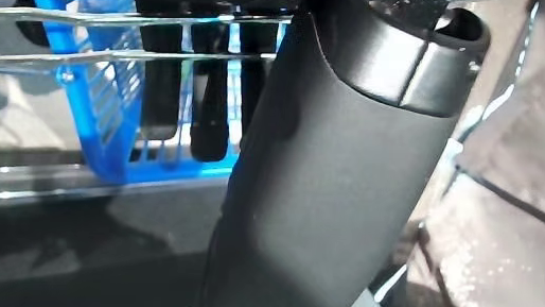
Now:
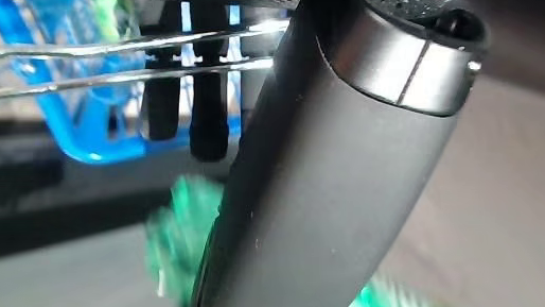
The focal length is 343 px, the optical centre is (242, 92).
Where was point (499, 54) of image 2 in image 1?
out of view
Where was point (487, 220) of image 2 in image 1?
out of view
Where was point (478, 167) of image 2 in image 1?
out of view
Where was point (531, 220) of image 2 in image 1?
out of view
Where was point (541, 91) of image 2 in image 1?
out of view
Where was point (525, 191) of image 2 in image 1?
out of view
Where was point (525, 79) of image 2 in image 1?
out of view
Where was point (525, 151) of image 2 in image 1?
out of view
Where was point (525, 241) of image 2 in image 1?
out of view
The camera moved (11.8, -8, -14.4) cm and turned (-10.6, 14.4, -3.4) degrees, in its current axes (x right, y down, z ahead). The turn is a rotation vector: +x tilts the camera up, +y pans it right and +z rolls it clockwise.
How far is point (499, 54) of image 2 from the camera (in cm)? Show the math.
In image 1: out of view, so can't triangulate
Depth by eye: about 67.4 cm
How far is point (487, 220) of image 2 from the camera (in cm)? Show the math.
In image 1: out of view, so can't triangulate
Depth by eye: about 69.3 cm
